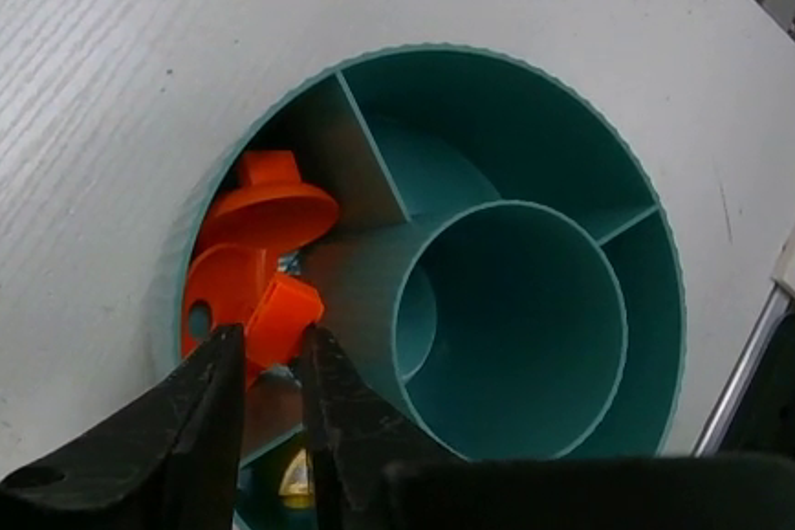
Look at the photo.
end effector to the orange stud near x=277, y=211 axial: 65 millimetres
